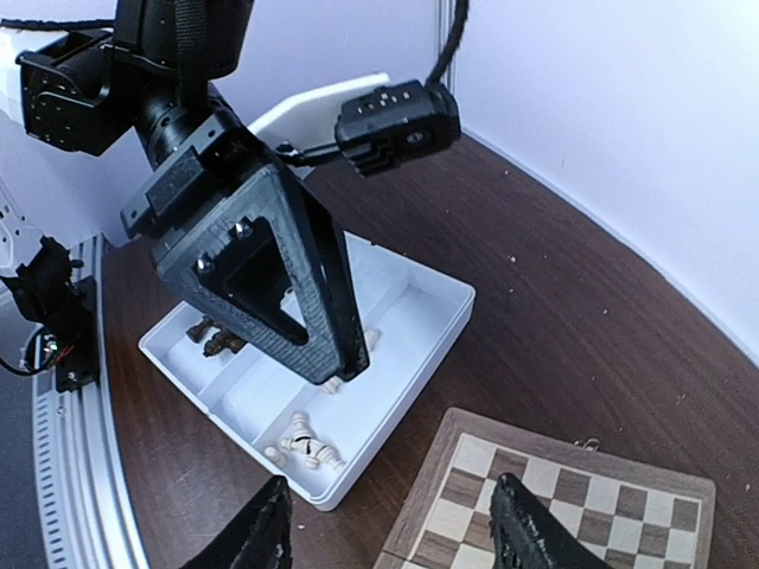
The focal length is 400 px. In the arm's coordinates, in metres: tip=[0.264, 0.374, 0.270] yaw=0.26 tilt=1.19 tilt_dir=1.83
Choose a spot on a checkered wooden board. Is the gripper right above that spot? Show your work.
Checkered wooden board: pixel (642, 516)
Where the gripper would land: (398, 567)
Error right in the picture ≈ 0.214 m
Error up in the picture ≈ 0.009 m
Picture right, in the arm's axes = (cos(yaw), sin(yaw)) = (cos(0.26), sin(0.26)) = (0.966, 0.257)
Picture up, in the arm's axes = (-sin(yaw), cos(yaw)) = (-0.257, 0.966)
Move = error right × picture right + error up × picture up = 0.214 × (0.966, 0.257) + 0.009 × (-0.257, 0.966) = (0.204, 0.064) m
Target = tip + move = (0.264, 0.374) + (0.204, 0.064) = (0.468, 0.438) m
Distance to move = √(0.204² + 0.064²) = 0.214 m
Lined up (within 0.02 m)? 0.214 ≥ 0.02, so no
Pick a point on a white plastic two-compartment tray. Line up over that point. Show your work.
White plastic two-compartment tray: pixel (418, 307)
Where the gripper would land: (398, 567)
Error right in the picture ≈ 0.028 m
Error up in the picture ≈ 0.274 m
Picture right, in the arm's axes = (cos(yaw), sin(yaw)) = (cos(0.26), sin(0.26)) = (0.966, 0.257)
Picture up, in the arm's axes = (-sin(yaw), cos(yaw)) = (-0.257, 0.966)
Move = error right × picture right + error up × picture up = 0.028 × (0.966, 0.257) + 0.274 × (-0.257, 0.966) = (-0.043, 0.272) m
Target = tip + move = (0.264, 0.374) + (-0.043, 0.272) = (0.221, 0.646) m
Distance to move = √((-0.043)² + 0.272²) = 0.275 m
Lined up before moving (within 0.02 m)? 0.275 ≥ 0.02, so no
